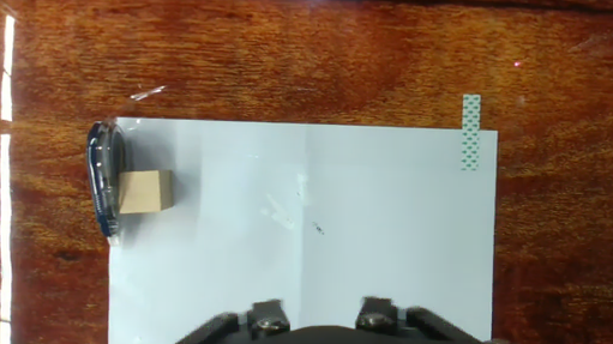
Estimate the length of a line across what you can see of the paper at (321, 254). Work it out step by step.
Physical span ≈ 29.1 cm
Opposite edges: (113, 248), (492, 260)
Span in pixels = sqrt((492 - 113)^2 + (260 - 248)^2) = 379 px
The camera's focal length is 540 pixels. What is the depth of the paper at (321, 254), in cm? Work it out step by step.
Depth = focal length * physical span / span in pixels = 540 * 29.1 / 379 = 41.5 cm
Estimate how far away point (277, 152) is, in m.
0.418
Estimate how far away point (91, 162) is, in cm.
37.3
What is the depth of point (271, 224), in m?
0.418
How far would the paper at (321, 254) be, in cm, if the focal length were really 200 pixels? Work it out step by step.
Depth = focal length * physical span / span in pixels = 200 * 29.1 / 379 = 15.4 cm
